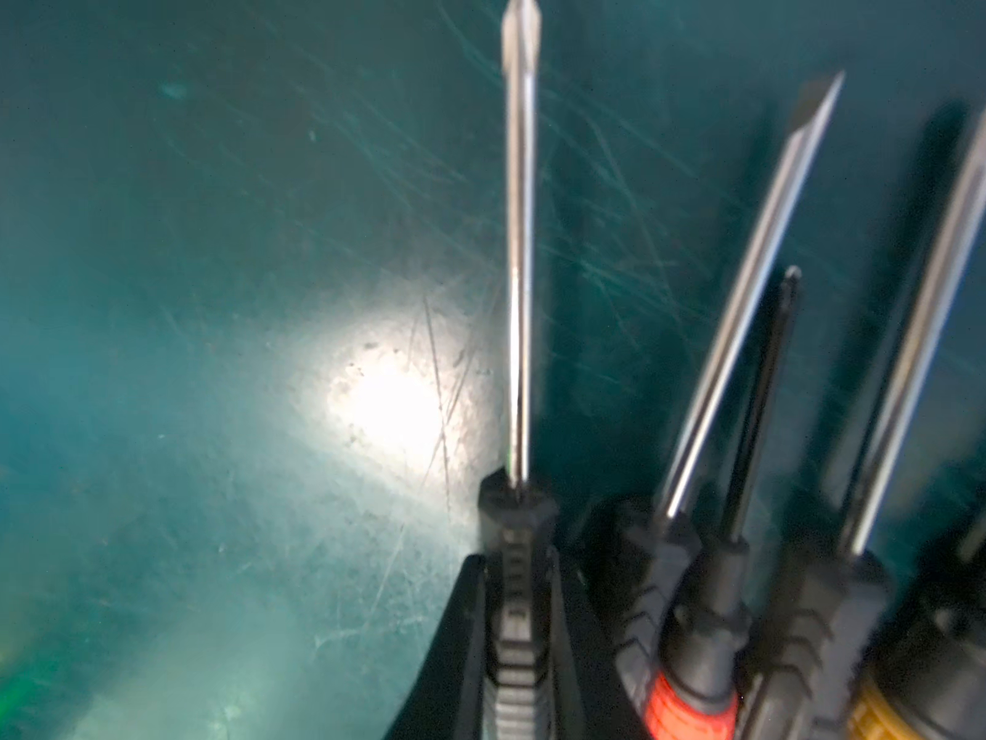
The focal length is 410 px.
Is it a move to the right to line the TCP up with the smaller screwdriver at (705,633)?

Yep.

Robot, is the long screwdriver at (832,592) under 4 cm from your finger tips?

Nope.

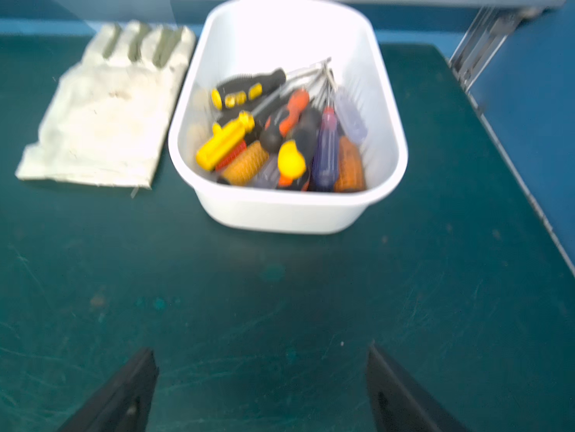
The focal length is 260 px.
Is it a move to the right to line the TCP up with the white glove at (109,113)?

Nope.

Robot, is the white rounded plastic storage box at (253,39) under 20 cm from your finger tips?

Nope.

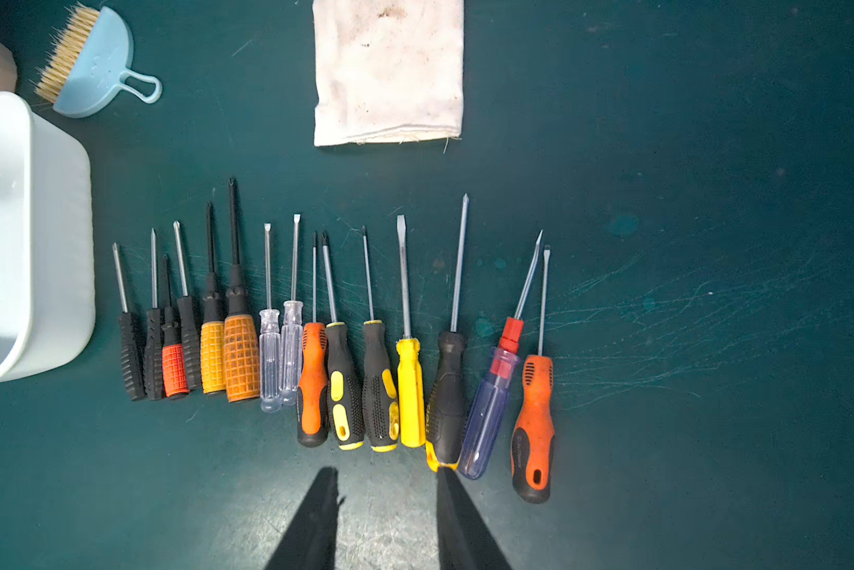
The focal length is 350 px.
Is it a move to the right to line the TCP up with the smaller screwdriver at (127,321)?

Nope.

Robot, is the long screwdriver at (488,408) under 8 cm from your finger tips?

Nope.

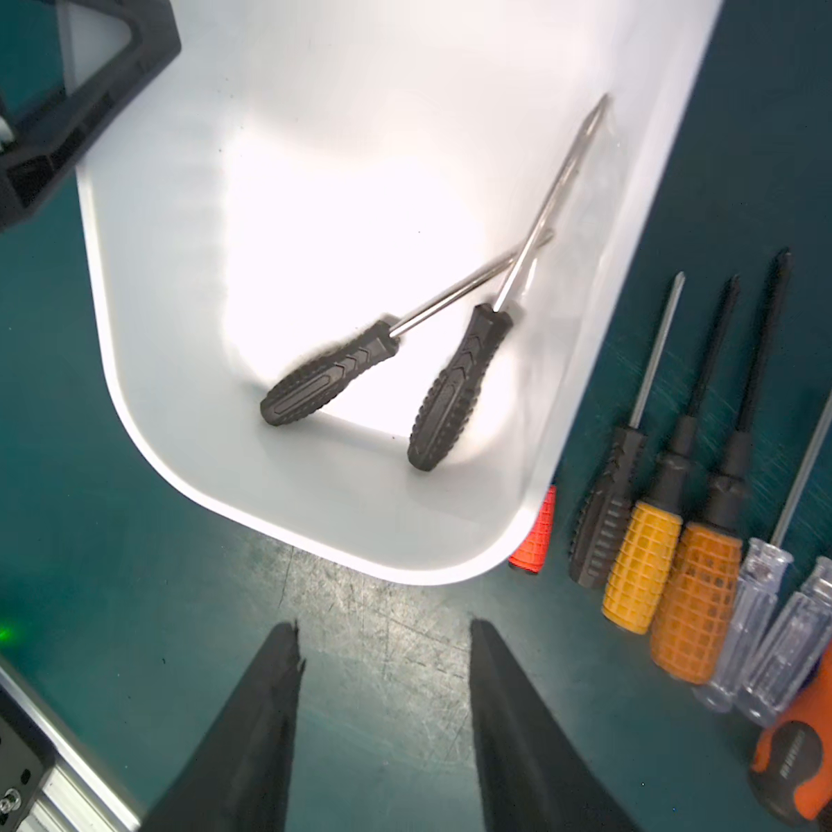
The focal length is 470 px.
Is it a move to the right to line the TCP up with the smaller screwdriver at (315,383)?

Nope.

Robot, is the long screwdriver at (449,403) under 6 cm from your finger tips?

Nope.

